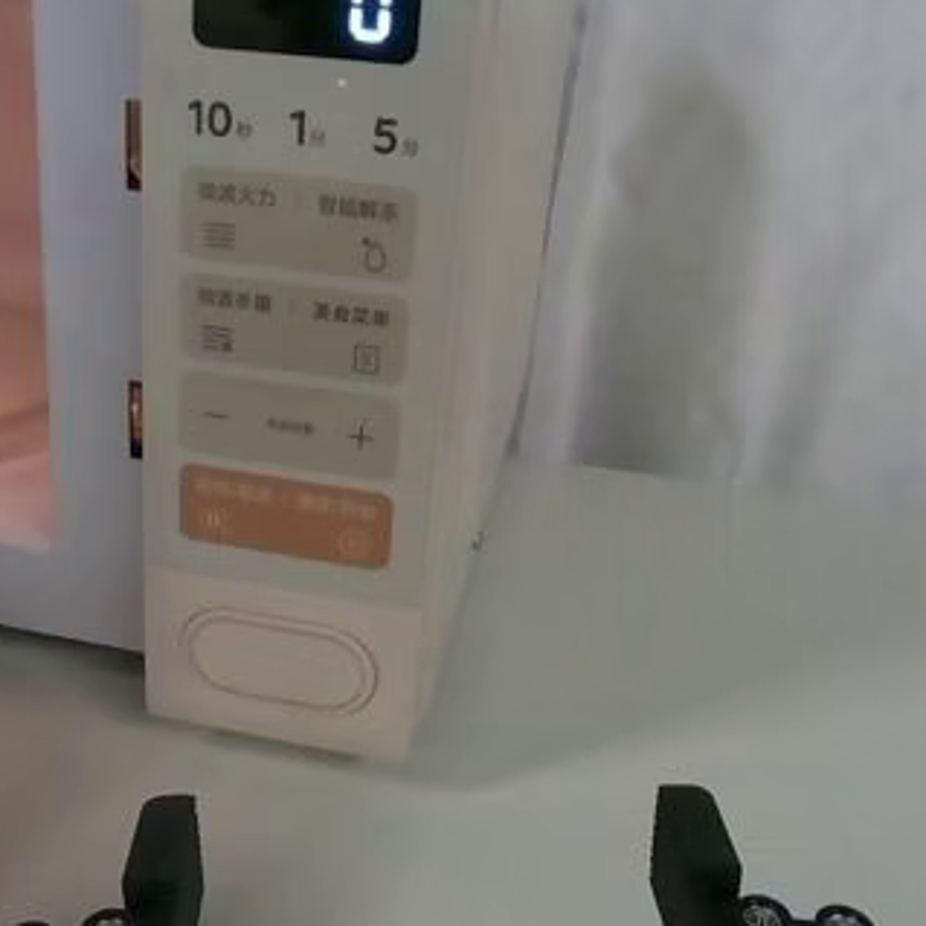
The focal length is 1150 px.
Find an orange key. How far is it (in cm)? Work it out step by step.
Pixel: (288, 518)
Endpoints: (182, 501), (391, 533)
Span in pixels = sqrt((391 - 182)^2 + (533 - 501)^2) = 211 px
True span ≈ 5.8 cm
Depth = focal length * true span / span in pixels = 1150 * 5.8 / 211 = 31.6 cm
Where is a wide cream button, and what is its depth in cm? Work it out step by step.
Pixel: (283, 666)
Endpoints: (180, 640), (376, 680)
Span in pixels = sqrt((376 - 180)^2 + (680 - 640)^2) = 200 px
True span ≈ 5.8 cm
Depth = focal length * true span / span in pixels = 1150 * 5.8 / 200 = 33.4 cm
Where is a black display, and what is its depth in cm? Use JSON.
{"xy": [312, 1], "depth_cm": 25.3}
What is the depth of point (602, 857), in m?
0.323
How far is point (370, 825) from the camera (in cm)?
32.8
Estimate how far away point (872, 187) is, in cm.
57.3
